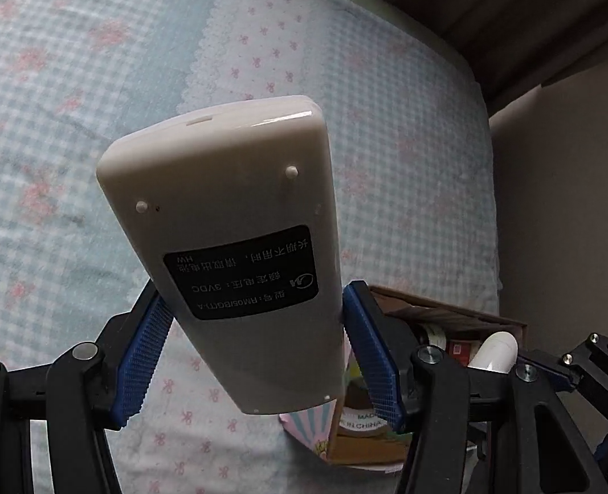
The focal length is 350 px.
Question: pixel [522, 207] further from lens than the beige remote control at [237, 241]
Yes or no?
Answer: yes

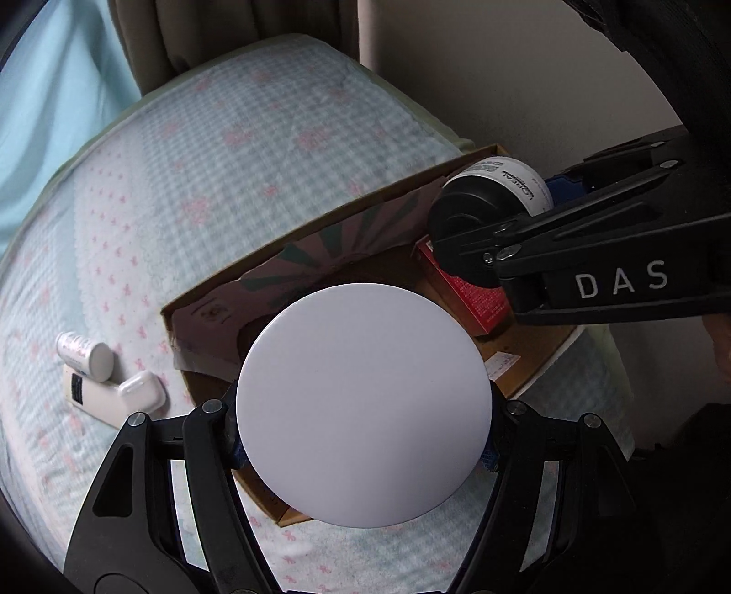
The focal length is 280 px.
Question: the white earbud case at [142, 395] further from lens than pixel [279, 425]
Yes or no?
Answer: yes

